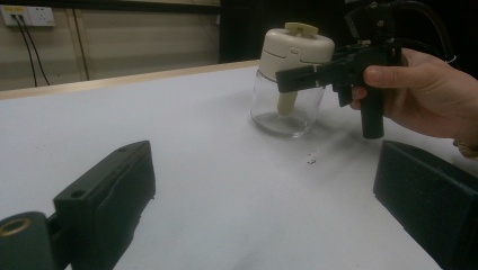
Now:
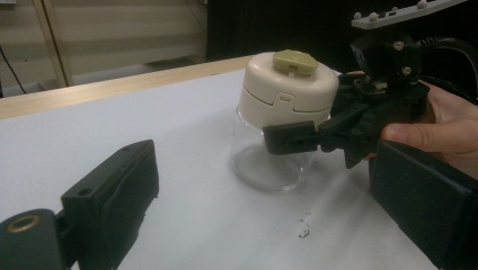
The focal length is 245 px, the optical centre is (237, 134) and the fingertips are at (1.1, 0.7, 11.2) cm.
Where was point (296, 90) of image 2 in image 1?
[303, 45]
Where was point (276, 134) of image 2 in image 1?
[285, 75]
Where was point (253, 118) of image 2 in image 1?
[270, 71]
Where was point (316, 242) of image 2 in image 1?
[320, 166]
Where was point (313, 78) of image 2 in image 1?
[315, 38]
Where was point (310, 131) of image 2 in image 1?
[310, 70]
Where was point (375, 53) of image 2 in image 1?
[359, 16]
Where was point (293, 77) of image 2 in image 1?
[300, 36]
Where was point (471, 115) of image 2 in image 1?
[434, 62]
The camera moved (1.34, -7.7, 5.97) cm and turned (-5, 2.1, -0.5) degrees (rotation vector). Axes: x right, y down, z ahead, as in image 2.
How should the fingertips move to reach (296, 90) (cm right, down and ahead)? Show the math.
Same point in image 1: (303, 45)
Lens distortion: small
With the camera's turn undone = (303, 45) rotated by (5, -2.1, 0.5) degrees = (297, 21)
Shift in y = 21 - 90 = -69 px
Pixels from centre = 21 - 134 = -113 px
Depth = (focal length · move down - pixels from centre · move ahead) / shift = (245 · (-7.7) - (-113) · 5.97) / (-69) = (-1886.5 - (-674.61)) / (-69) = -1211.89 / (-69) = 17.6 cm
Right of the camera = (x - centre x) · depth / focal length = (296 - 237) · 17.6 / 245 = 4.2 cm
Down from the camera = (y - centre y) · depth / focal length = (90 - 134) · 17.6 / 245 = -3.2 cm
Offset = (right, down, depth) - fingertips = (4.2, -3.2, 17.6) - (1.1, 0.7, 11.2) = (3.1, -3.9, 6.4) cm
Is that point where the fingertips would close? no
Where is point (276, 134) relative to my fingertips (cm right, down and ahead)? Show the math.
Same point in image 1: (285, 75)
Lens distortion: small
With the camera's turn undone = (285, 75) rotated by (5, -2.1, 0.5) degrees = (277, 53)
Shift in y = 53 - 134 = -81 px
Pixels from centre = 53 - 134 = -81 px
Depth = (focal length · move down - pixels from centre · move ahead) / shift = (245 · (-7.7) - (-81) · 5.97) / (-81) = (-1886.5 - (-483.57)) / (-81) = -1402.93 / (-81) = 17.3 cm
Right of the camera = (x - centre x) · depth / focal length = (276 - 237) · 17.3 / 245 = 2.8 cm
Down from the camera = (y - centre y) · depth / focal length = (134 - 134) · 17.3 / 245 = 0.0 cm
Offset = (right, down, depth) - fingertips = (2.8, 0.0, 17.3) - (1.1, 0.7, 11.2) = (1.7, -0.7, 6.1) cm
Is that point where the fingertips would close? no
